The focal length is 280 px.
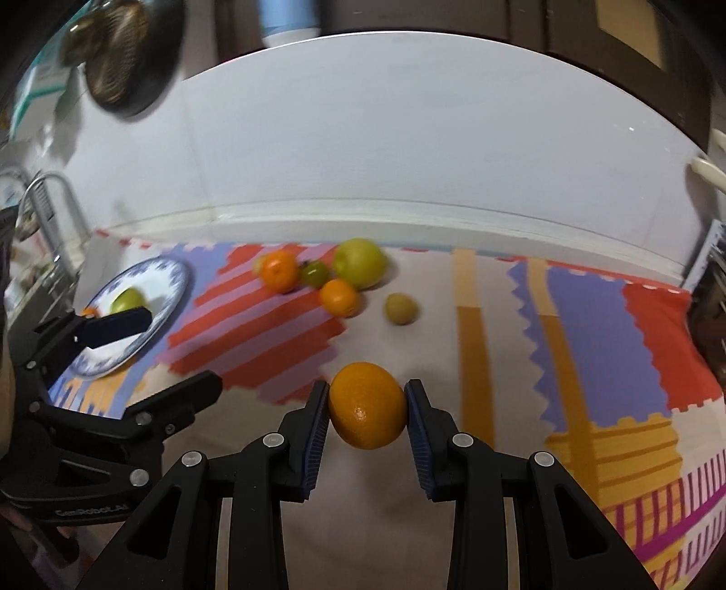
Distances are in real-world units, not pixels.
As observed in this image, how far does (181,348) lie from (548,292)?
379 millimetres

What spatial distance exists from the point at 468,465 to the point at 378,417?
0.124 ft

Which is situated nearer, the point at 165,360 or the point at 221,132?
the point at 165,360

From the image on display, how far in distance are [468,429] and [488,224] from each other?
210 millimetres

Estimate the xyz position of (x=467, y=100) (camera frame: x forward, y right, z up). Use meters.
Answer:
(0.187, 0.091, 0.192)

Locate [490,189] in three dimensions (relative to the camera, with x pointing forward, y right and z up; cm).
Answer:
(24.7, 12.7, 12.6)

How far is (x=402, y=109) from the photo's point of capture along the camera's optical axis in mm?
207

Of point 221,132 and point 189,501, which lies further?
point 221,132

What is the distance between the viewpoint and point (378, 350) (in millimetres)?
219

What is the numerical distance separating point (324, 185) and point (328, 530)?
0.307 metres

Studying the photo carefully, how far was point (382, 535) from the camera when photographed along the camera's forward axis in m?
0.123

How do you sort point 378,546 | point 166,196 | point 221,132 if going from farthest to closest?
point 166,196, point 221,132, point 378,546

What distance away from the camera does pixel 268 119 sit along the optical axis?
22.8 cm

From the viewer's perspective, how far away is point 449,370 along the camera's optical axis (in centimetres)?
20.2

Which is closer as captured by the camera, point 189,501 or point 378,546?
point 189,501

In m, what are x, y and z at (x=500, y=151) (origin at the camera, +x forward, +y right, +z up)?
(0.215, 0.129, 0.156)

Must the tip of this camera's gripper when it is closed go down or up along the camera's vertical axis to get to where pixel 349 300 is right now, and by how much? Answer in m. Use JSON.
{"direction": "up", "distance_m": 0.047}

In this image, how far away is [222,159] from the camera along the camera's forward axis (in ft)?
0.870

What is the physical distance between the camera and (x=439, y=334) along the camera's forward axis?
0.227m

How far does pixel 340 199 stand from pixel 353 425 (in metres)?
0.257

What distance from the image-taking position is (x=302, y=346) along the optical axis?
0.739 ft

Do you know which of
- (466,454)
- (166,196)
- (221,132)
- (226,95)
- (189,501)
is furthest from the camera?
(166,196)

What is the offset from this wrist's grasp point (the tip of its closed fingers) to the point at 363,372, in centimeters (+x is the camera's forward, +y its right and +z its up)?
(-2.3, -0.2, 1.3)

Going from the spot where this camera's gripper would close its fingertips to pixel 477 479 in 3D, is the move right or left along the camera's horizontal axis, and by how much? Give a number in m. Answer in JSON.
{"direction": "right", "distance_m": 0.027}

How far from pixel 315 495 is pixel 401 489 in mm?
53

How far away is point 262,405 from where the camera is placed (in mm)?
187

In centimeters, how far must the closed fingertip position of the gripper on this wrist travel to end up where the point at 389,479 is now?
6.9
